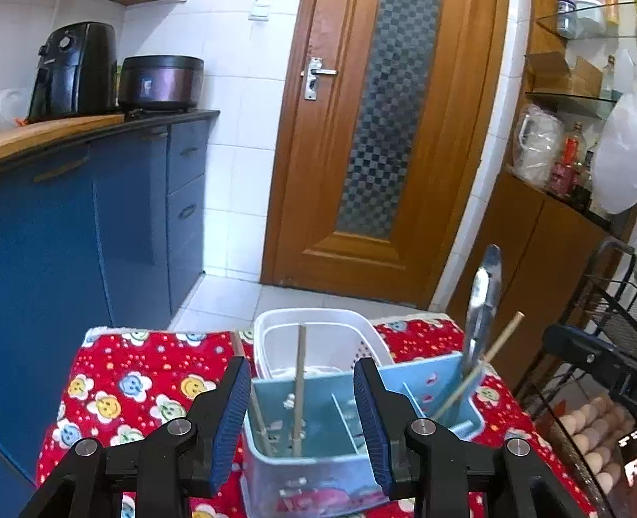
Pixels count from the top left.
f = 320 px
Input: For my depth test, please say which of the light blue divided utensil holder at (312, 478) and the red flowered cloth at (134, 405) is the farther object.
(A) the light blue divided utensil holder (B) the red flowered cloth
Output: B
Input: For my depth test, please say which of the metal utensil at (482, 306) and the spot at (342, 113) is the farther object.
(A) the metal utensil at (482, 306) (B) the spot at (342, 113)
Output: B
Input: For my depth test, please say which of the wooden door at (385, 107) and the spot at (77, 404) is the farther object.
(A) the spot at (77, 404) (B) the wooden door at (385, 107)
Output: B
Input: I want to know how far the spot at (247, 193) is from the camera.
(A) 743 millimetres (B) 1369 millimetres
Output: B
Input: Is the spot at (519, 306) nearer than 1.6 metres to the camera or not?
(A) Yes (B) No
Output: A
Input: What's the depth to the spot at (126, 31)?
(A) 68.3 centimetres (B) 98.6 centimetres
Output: B
